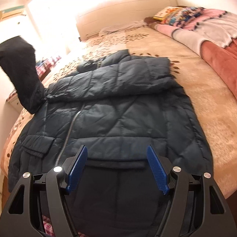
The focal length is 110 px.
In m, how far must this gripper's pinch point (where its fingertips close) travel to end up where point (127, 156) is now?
0.04

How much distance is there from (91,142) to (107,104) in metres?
0.11

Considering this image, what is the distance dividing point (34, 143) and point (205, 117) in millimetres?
422

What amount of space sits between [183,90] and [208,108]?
80 millimetres

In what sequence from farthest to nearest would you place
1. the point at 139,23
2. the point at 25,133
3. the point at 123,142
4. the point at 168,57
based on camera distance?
1. the point at 139,23
2. the point at 168,57
3. the point at 25,133
4. the point at 123,142

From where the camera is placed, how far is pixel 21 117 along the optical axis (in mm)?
474

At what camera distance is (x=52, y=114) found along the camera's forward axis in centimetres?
29.4

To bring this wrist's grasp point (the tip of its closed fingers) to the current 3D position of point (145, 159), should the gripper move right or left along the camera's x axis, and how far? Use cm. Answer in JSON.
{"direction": "right", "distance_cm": 3.9}

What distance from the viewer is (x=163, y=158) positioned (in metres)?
0.09

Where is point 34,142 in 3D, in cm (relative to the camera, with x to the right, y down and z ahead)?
(-22.2, 6.6, 23.1)

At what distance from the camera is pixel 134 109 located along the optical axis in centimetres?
23.0

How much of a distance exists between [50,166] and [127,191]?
0.520 ft

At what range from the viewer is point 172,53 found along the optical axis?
1.363 feet

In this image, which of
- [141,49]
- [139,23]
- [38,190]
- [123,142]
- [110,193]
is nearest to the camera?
[38,190]

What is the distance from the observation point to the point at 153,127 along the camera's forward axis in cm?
19.1

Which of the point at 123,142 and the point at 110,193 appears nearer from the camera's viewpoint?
the point at 110,193

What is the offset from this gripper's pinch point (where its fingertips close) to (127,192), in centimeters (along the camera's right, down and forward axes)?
(1.4, 7.2, 0.6)

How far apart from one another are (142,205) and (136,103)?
0.20 meters

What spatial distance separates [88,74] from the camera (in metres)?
0.37

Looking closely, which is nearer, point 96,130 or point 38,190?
point 38,190

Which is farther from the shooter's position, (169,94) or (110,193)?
(169,94)

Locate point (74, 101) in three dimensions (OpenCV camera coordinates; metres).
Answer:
(-0.134, -0.053, 0.322)

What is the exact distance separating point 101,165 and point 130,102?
0.489ft

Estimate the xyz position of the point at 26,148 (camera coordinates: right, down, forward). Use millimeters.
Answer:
(-261, 87, 231)

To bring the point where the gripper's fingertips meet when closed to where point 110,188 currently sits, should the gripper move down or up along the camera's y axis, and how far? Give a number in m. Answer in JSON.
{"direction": "down", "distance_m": 0.071}

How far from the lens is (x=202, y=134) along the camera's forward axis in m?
0.16

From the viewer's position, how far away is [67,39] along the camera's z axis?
9.336 feet
